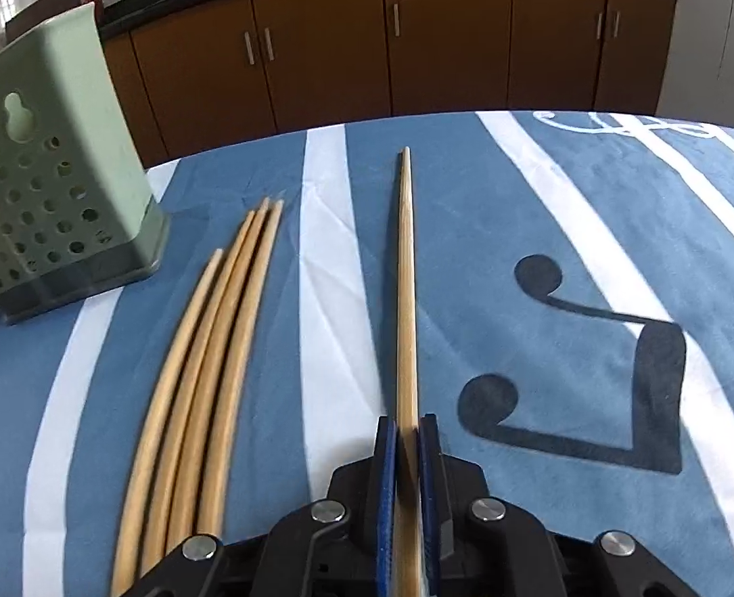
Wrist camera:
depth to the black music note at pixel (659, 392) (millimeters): 126
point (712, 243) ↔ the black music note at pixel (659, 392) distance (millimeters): 128
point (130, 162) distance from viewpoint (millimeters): 191
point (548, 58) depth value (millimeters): 1198
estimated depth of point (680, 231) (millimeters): 190
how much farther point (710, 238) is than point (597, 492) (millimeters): 78
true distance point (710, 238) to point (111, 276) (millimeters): 345
